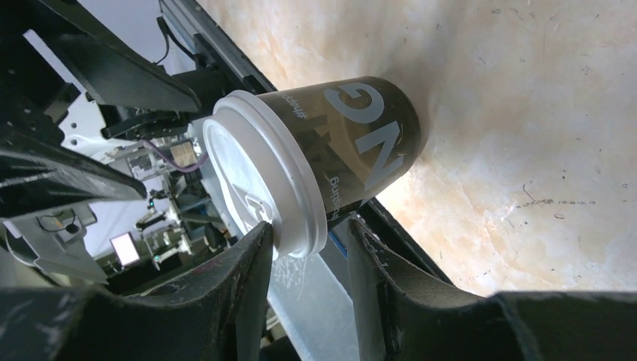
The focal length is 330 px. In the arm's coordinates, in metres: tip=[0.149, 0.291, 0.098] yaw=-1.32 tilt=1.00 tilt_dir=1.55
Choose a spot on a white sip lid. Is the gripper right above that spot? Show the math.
White sip lid: pixel (270, 191)
Where the gripper would land: (310, 227)
Gap right in the picture ≈ -0.004 m
Gap up in the picture ≈ 0.025 m
Picture right, in the arm's axes = (cos(yaw), sin(yaw)) = (cos(-1.32), sin(-1.32)) = (0.248, -0.969)
Picture up, in the arm's axes = (-sin(yaw), cos(yaw)) = (0.969, 0.248)
Move = gap right × picture right + gap up × picture up = -0.004 × (0.248, -0.969) + 0.025 × (0.969, 0.248) = (0.023, 0.010) m
New position = tip + move = (0.149, 0.291) + (0.023, 0.010) = (0.172, 0.301) m
Length of the move = √(0.023² + 0.010²) = 0.025 m
Lined up (within 0.02 m)? 0.025 ≥ 0.02, so no
